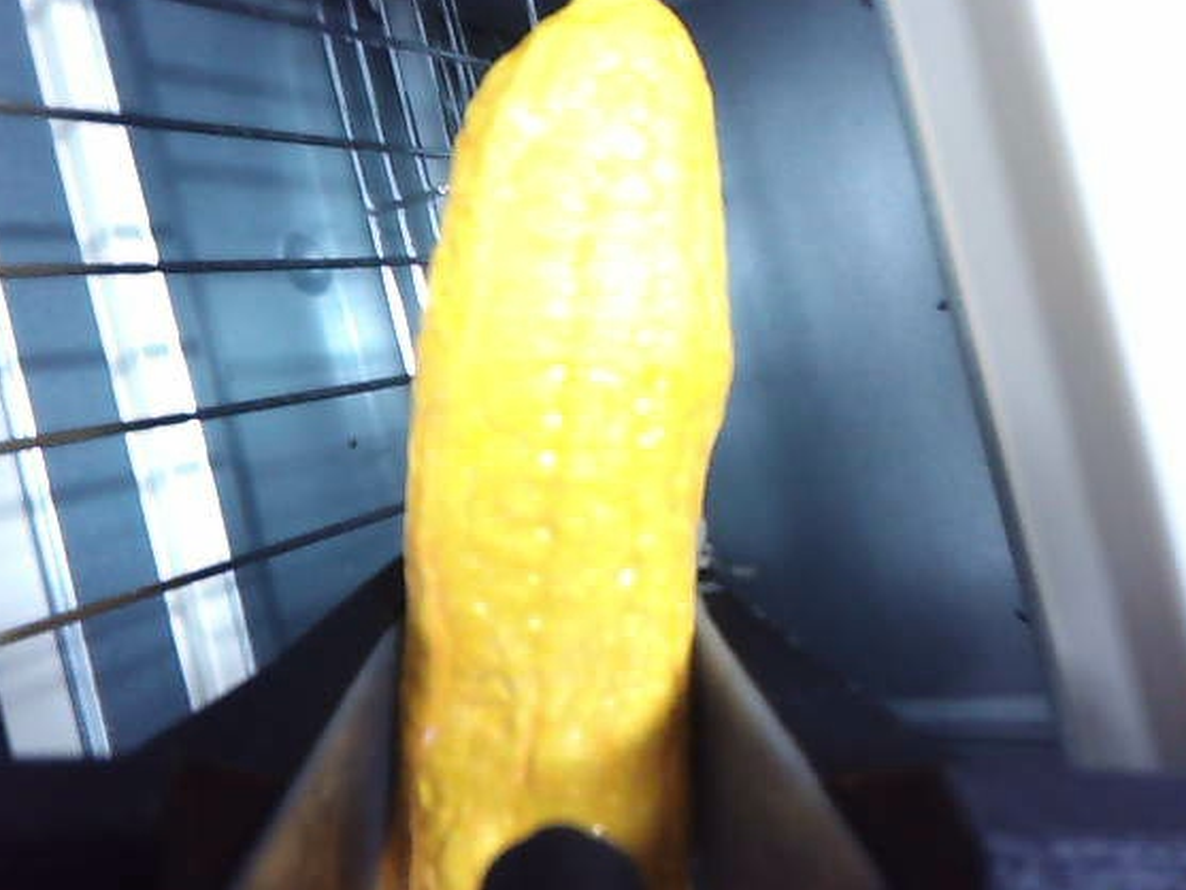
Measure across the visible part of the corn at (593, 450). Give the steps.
Actual size ≈ 3.3 cm
Endpoints: (409, 437), (710, 459)
Apparent size = √((710 − 409)² + (459 − 437)²) = 302 px
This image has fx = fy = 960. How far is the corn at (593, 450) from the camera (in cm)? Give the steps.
Distance = focal length × actual size ÷ apparent size = 960 × 3.3 ÷ 302 = 10.5 cm
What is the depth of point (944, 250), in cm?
11.2
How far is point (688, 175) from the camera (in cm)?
10.2
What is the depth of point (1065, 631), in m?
0.112
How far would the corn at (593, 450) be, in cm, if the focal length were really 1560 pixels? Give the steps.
Distance = focal length × actual size ÷ apparent size = 1560 × 3.3 ÷ 302 = 17.0 cm
